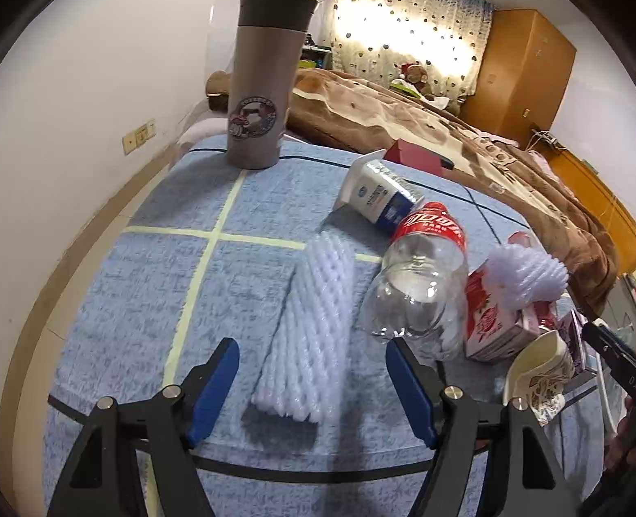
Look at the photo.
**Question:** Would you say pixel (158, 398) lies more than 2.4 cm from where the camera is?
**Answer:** Yes

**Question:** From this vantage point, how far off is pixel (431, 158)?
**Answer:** Its depth is about 39.6 cm.

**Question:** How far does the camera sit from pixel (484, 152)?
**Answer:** It's roughly 88.7 cm from the lens.

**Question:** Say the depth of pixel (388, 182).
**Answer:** Somewhere near 19.4 cm.

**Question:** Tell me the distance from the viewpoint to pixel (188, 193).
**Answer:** Roughly 21.0 cm from the viewpoint.

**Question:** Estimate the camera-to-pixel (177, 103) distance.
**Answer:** About 101.9 cm.

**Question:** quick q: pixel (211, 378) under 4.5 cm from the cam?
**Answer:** No

